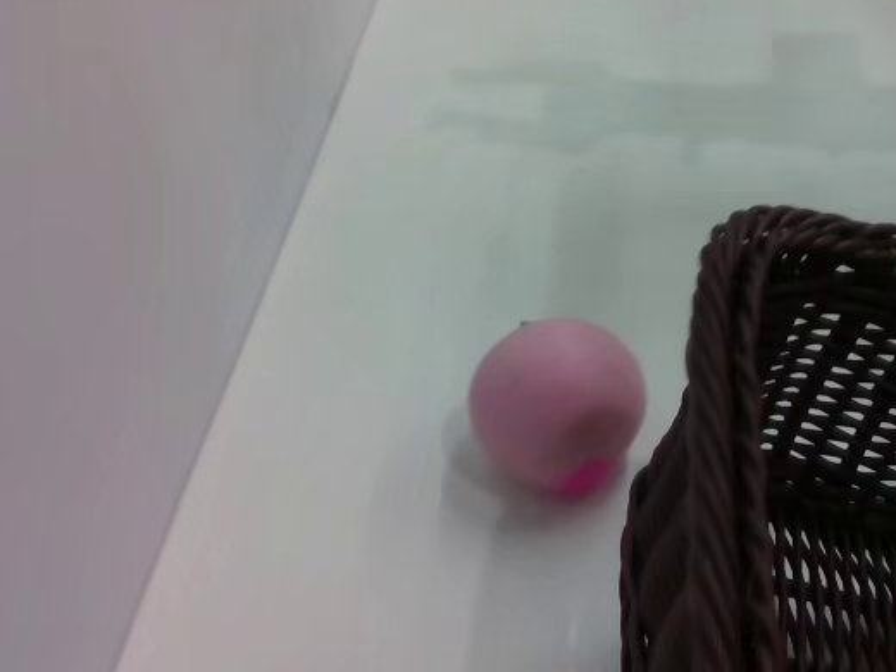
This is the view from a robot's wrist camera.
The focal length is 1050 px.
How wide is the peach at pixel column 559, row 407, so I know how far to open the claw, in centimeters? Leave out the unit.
6.2
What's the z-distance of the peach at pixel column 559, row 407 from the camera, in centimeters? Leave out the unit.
36.4
